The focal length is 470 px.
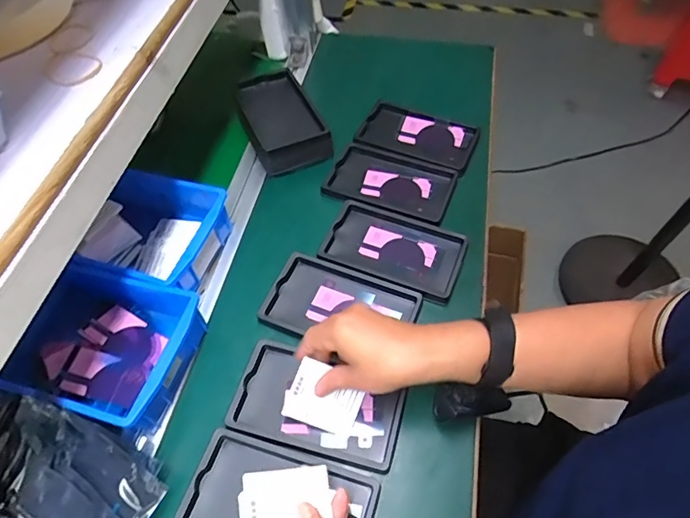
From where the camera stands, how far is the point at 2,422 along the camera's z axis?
1.468ft

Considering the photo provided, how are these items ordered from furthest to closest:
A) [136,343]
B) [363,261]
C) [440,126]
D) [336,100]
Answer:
[336,100] → [440,126] → [363,261] → [136,343]

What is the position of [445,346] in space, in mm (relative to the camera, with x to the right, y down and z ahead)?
(84, 73, 388)

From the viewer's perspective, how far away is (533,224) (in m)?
1.287

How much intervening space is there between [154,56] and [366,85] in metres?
0.519

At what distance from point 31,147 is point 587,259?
1.331m

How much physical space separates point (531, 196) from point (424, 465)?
2.939 ft

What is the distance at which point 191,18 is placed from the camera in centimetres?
48.2

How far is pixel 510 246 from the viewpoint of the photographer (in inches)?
42.91

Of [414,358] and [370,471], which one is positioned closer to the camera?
[414,358]

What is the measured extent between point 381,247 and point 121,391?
12.30 inches

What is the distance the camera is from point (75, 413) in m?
0.414

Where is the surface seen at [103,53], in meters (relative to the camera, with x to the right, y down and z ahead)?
(-0.208, -0.177, 0.419)

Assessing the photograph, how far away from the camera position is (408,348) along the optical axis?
392mm

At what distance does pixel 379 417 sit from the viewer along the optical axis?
0.459 metres

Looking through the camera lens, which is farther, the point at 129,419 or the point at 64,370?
the point at 64,370

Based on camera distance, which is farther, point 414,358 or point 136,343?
point 136,343

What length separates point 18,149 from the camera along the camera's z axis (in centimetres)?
35.5

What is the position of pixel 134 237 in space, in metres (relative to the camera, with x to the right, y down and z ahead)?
(-0.245, -0.025, 0.568)

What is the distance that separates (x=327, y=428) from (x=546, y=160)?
201.4cm

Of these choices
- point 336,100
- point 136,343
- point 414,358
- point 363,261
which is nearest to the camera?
point 414,358

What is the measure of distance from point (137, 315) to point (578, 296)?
1.180 metres

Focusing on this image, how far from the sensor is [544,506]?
1.183 ft
